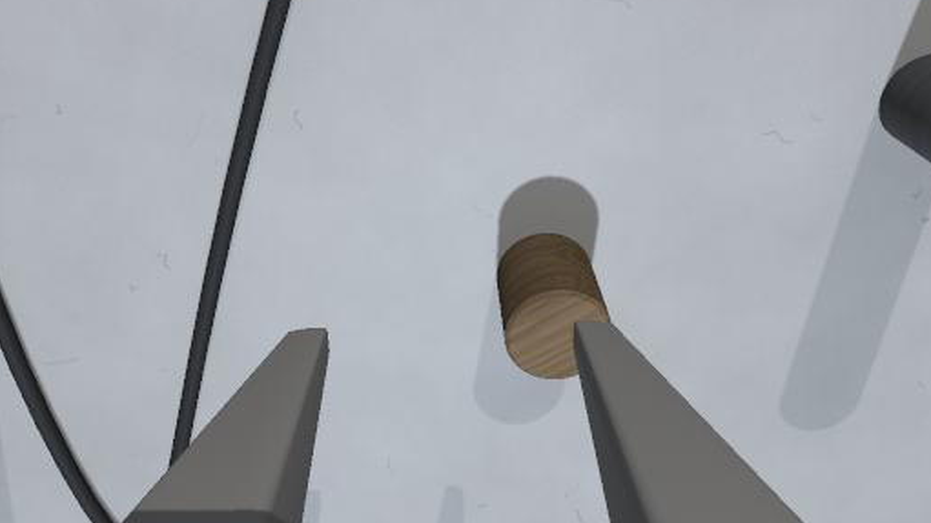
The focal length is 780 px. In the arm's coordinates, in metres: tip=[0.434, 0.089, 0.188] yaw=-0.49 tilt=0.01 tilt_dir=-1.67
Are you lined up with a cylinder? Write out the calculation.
Cylinder: pixel (547, 303)
Where the gripper would land: (444, 127)
Offset right in the image ~ 0.024 m
Offset up in the image ~ -0.034 m
Image right, in the arm's axes = (cos(yaw), sin(yaw)) = (cos(-0.49), sin(-0.49)) = (0.882, -0.471)
Image up, in the arm's axes = (-sin(yaw), cos(yaw)) = (0.471, 0.882)
Move = offset right * image right + offset up * image up = 0.024 * (0.882, -0.471) + (-0.034) * (0.471, 0.882) = (0.005, -0.041) m
Goal = tip + move = (0.434, 0.089) + (0.005, -0.041) = (0.439, 0.048) m
Length of the move = sqrt(0.005**2 + (-0.041)**2) = 0.041 m
Lined up (within 0.02 m)? 0.041 >= 0.02, so no
